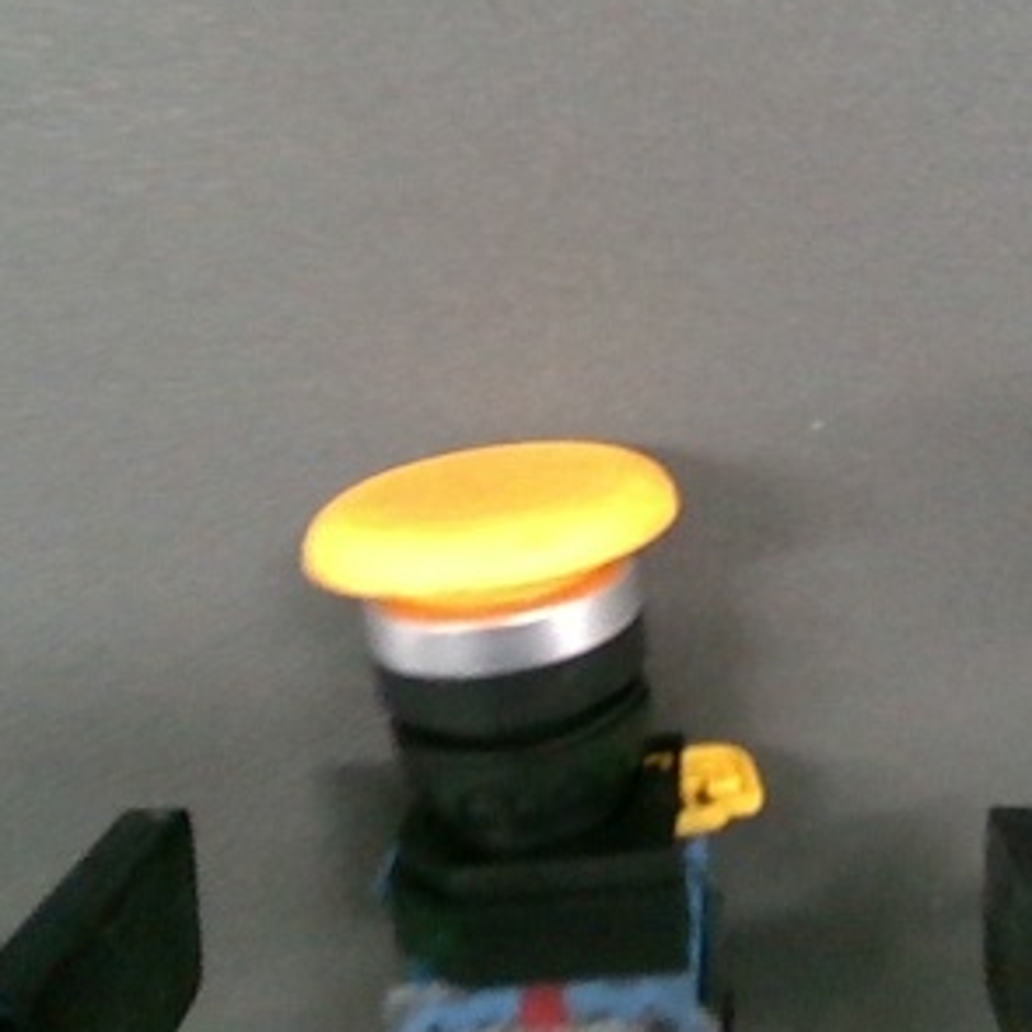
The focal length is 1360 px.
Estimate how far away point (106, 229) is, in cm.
15.9
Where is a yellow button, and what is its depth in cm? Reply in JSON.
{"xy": [498, 529], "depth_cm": 13.8}
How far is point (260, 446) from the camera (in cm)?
16.3
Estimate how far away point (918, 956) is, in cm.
16.9
